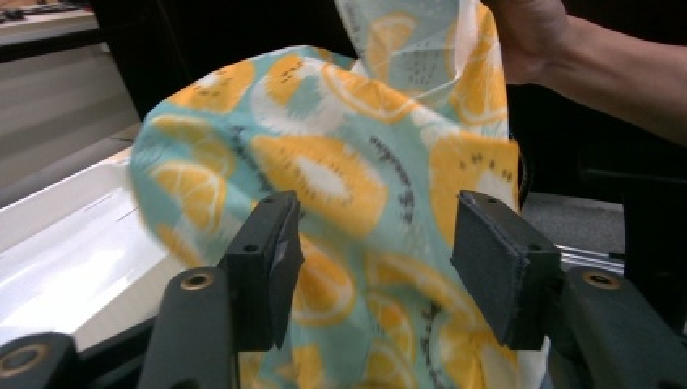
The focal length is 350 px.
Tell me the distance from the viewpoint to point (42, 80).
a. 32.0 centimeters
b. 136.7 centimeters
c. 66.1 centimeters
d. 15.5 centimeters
b
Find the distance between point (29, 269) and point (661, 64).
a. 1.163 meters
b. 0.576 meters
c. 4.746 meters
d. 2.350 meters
b
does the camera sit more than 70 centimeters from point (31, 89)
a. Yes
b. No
a
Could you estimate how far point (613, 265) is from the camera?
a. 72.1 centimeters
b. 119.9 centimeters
b
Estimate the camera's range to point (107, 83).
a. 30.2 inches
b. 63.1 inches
b
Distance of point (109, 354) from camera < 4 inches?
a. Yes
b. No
a
